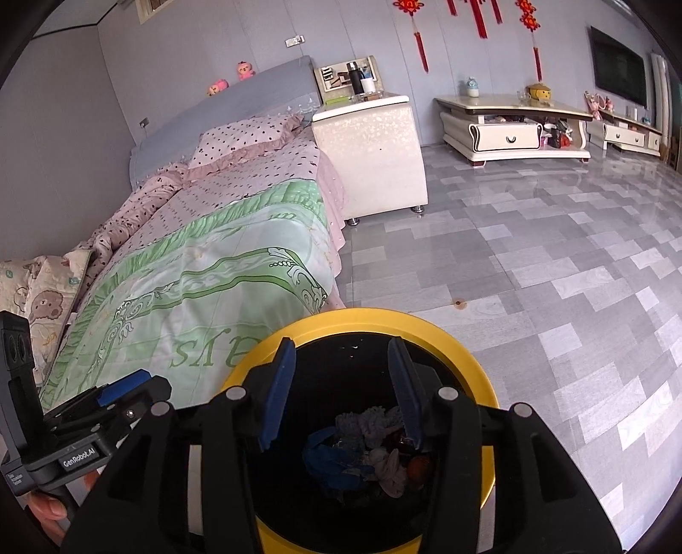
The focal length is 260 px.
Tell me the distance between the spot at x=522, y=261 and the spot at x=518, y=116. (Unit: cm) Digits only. 130.8
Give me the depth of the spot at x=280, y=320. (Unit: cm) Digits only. 38.1
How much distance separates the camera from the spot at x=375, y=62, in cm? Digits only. 145.2
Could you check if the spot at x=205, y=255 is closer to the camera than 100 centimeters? Yes.
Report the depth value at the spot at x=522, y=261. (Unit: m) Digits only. 0.875
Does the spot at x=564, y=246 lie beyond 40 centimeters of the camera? Yes.
